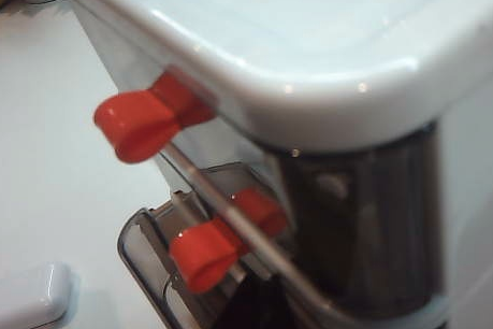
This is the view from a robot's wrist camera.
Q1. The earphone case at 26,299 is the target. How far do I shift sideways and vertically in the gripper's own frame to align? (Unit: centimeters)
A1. 18.2 centimeters to the left / 19.8 centimeters down.

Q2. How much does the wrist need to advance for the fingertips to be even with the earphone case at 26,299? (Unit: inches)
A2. 5.7 inches.

